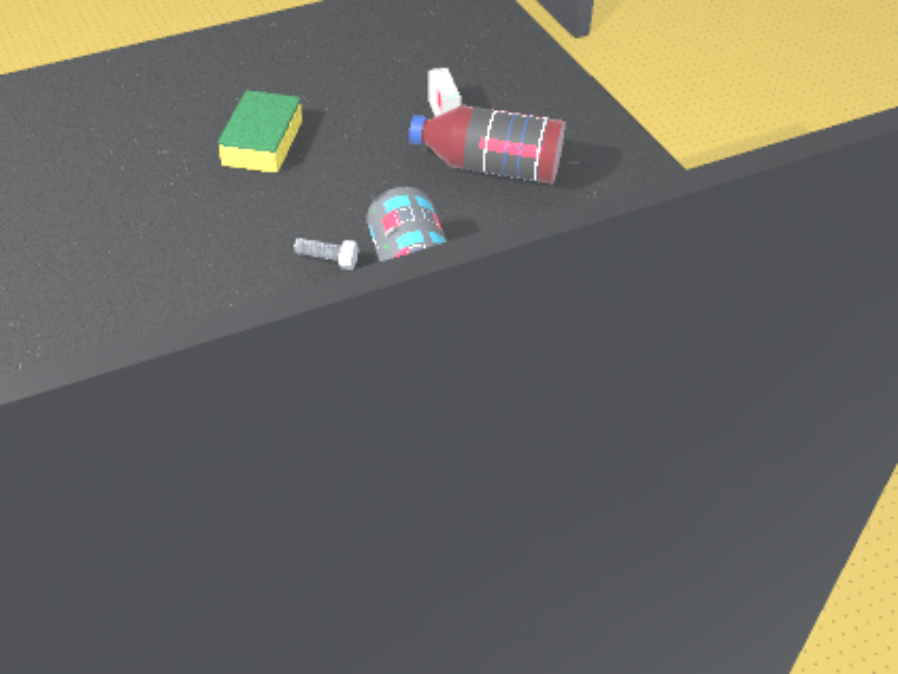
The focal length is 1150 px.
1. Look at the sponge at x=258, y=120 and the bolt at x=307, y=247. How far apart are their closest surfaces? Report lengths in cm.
Around 12.8 cm
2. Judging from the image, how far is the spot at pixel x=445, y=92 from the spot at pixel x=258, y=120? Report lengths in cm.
Around 20.8 cm
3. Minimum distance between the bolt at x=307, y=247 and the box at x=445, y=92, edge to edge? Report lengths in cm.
Around 22.9 cm
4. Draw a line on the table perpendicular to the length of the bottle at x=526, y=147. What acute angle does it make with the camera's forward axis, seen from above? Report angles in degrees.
Around 14 deg
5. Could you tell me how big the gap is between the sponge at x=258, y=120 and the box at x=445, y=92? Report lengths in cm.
Around 14.9 cm
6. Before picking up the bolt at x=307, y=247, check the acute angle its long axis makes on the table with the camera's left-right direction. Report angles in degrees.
Around 15 deg
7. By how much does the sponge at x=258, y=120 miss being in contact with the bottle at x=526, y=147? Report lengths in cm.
Around 13.3 cm
